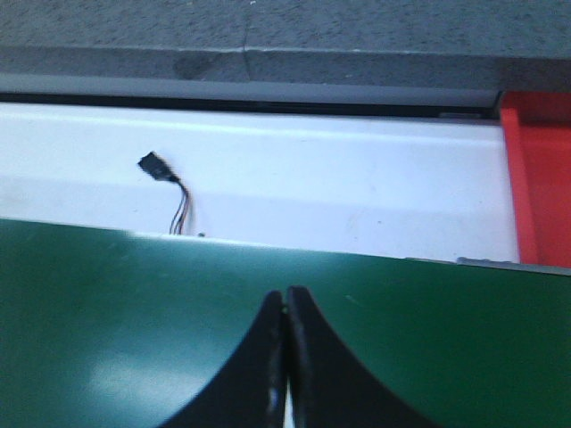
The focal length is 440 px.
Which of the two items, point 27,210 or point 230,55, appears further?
point 27,210

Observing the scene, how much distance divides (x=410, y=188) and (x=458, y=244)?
65 millimetres

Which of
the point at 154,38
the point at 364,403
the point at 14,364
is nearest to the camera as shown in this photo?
the point at 364,403

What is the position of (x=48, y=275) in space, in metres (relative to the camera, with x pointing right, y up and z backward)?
(-0.169, -0.052, -0.319)

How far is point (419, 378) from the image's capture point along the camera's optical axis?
26.2 cm

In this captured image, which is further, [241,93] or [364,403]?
[241,93]

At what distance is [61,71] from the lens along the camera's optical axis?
43.3 cm

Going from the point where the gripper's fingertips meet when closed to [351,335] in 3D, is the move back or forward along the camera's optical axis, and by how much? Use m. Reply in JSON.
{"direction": "forward", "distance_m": 0.161}

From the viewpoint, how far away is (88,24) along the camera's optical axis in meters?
0.410

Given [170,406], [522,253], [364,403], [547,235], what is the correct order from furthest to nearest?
[547,235] → [522,253] → [170,406] → [364,403]

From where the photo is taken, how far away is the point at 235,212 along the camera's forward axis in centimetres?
40.5

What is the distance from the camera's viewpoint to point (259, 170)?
0.426 meters

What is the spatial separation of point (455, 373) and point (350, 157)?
0.220m

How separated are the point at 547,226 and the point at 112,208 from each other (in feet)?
1.261

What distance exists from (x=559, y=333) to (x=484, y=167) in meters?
0.176

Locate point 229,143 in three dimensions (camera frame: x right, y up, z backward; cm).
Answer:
(-5.4, 6.1, -44.6)

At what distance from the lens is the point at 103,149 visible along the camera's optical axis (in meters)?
0.458

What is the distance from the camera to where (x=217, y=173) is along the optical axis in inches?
16.88

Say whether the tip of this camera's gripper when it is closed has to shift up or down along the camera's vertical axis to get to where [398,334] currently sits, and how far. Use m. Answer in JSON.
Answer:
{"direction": "down", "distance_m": 0.050}

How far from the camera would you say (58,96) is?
1.632 feet

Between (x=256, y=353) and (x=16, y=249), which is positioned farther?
(x=16, y=249)

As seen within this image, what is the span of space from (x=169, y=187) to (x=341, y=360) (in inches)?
14.59

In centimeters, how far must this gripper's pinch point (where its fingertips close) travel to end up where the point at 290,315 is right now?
2.2

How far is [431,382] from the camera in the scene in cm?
26.0

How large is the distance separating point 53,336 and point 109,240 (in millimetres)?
73

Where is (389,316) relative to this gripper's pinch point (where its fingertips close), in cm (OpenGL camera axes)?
(6.5, -4.0, -16.3)

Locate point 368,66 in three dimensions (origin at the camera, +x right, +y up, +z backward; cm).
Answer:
(7.2, 11.5, -36.9)
